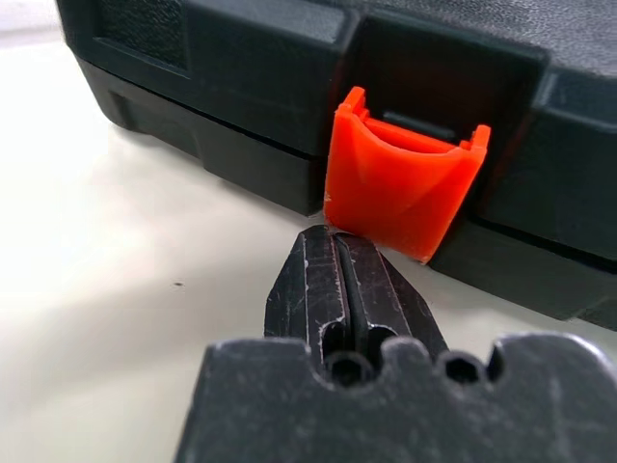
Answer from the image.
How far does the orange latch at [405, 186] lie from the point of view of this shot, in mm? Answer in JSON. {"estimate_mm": 69}
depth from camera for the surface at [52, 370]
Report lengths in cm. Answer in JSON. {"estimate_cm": 8.3}
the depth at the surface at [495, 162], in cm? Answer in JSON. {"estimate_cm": 7.0}
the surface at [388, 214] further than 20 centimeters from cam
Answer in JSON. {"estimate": false}
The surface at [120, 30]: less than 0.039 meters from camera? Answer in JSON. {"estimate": false}
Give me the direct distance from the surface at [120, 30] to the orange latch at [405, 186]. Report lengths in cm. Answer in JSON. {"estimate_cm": 7.9}
